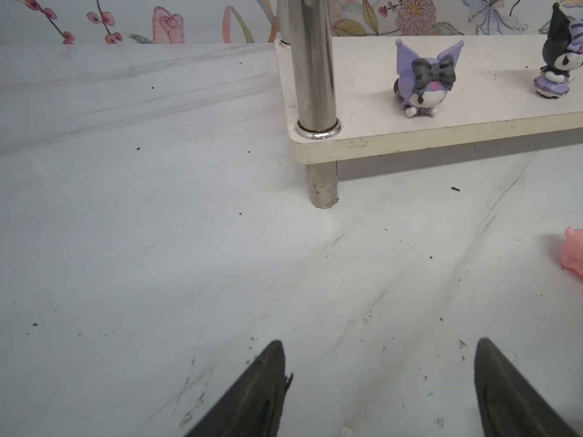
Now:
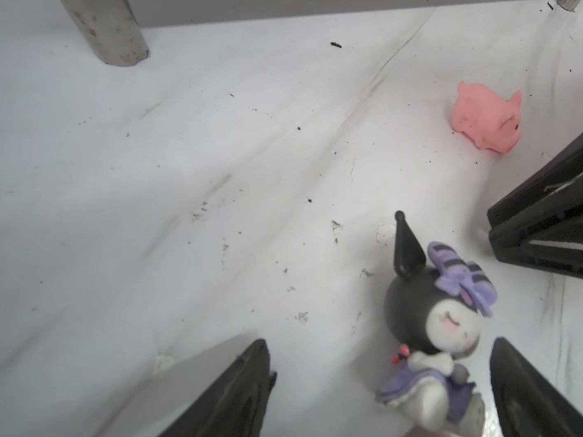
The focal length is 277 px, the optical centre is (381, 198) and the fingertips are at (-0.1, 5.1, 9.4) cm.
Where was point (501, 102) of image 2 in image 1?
out of view
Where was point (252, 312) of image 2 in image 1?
[403, 408]
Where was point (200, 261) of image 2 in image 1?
[368, 356]
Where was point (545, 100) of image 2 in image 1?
out of view
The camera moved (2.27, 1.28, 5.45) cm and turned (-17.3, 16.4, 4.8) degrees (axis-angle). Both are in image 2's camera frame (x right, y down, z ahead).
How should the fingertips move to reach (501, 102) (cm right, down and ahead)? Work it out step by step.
In image 1: out of view, so can't triangulate
Depth by eye ≈ 16.9 cm
Right of the camera ≈ 7.3 cm
Down from the camera ≈ -5.5 cm
Offset = (right, down, depth) - fingertips = (7.3, -5.5, 16.9) - (-0.1, 5.1, 9.4) = (7.4, -10.6, 7.5) cm
Is that point where the fingertips would close? no
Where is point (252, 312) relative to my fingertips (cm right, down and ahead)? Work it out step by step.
In image 1: (403, 408)
Lens distortion: small
With the camera's turn undone = (403, 408) rotated by (17.3, -16.4, -4.8) degrees = (337, 300)
Disparity in x = 337 - 252 = 85 px
Pixels from centre = 337 - 381 = -44 px
Depth = (focal length · move right - pixels from centre · move ahead) / disparity = (277 · 2.27 - (-44) · 5.45) / 85 = (628.79 - (-239.8)) / 85 = 868.59 / 85 = 10.2 cm
Right of the camera ≈ -4.7 cm
Down from the camera ≈ 3.9 cm
Offset = (right, down, depth) - fingertips = (-4.7, 3.9, 10.2) - (-0.1, 5.1, 9.4) = (-4.6, -1.2, 0.8) cm
Is that point where the fingertips would close? maybe
